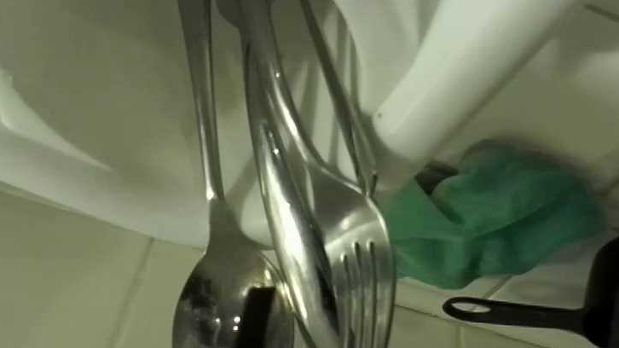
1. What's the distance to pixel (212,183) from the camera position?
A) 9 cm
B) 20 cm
B
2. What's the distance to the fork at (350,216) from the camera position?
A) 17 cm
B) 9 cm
A
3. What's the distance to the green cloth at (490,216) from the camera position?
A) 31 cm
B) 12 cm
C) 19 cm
A
